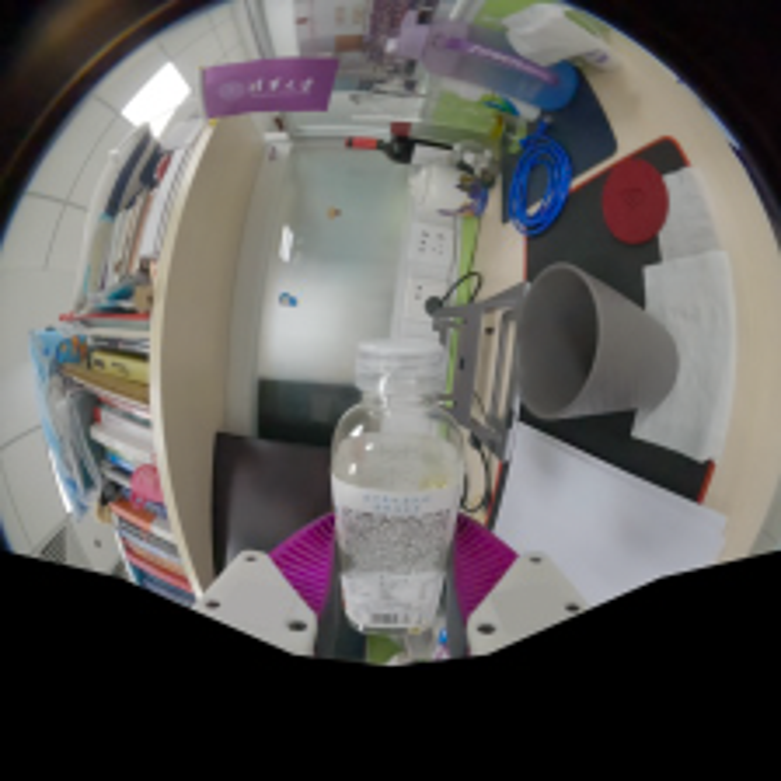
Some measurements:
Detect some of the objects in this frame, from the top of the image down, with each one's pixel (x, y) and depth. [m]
- blue coiled cable: [545, 151]; 0.250 m
- black desk mat: [580, 238]; 0.231 m
- gray cup: [587, 346]; 0.181 m
- white paper sheet: [611, 531]; 0.166 m

